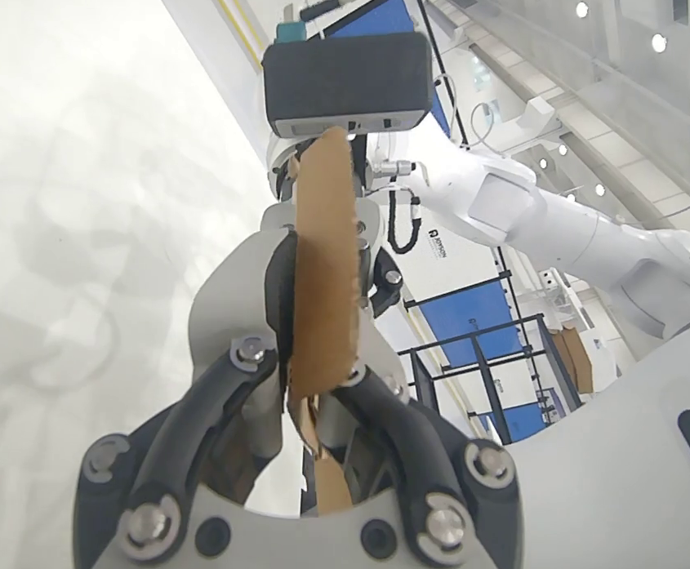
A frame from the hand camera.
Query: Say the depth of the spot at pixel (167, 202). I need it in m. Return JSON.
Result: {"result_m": 0.386}
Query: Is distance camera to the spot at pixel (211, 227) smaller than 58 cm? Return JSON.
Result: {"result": true}
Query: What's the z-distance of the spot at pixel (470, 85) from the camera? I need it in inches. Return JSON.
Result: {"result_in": 233.8}
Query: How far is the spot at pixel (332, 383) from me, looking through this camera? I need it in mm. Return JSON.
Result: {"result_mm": 93}
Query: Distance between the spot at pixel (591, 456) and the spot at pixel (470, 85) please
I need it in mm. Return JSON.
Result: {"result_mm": 6567}
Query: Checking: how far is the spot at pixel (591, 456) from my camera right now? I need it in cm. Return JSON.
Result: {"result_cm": 44.3}
